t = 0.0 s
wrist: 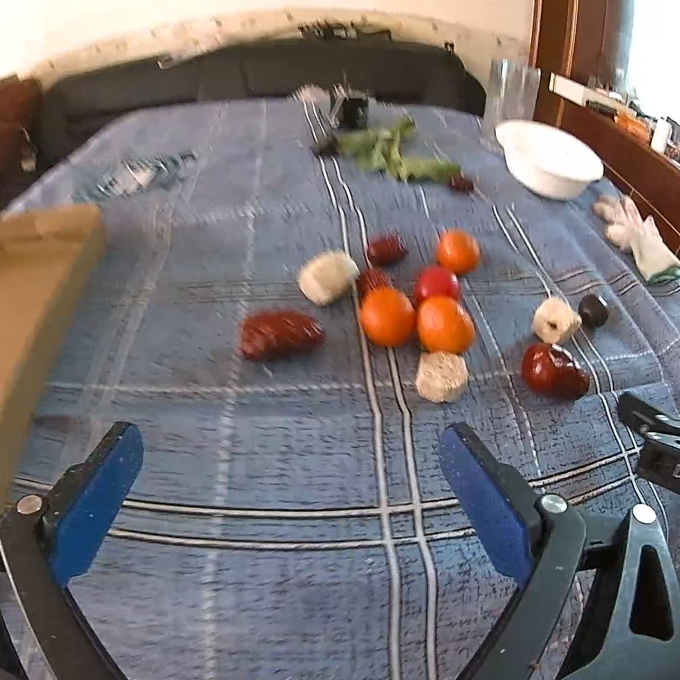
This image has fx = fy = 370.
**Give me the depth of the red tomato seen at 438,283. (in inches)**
around 8.4 inches

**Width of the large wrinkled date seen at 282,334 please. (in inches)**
around 1.0 inches

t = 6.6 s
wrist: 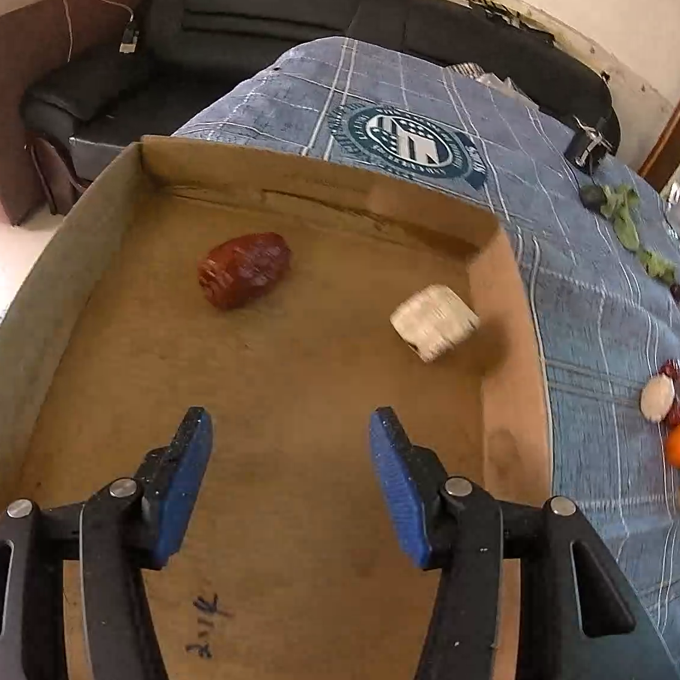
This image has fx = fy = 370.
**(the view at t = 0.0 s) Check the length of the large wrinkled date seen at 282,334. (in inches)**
around 1.7 inches

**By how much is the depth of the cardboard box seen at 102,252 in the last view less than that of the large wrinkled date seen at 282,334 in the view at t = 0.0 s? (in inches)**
1.1 inches

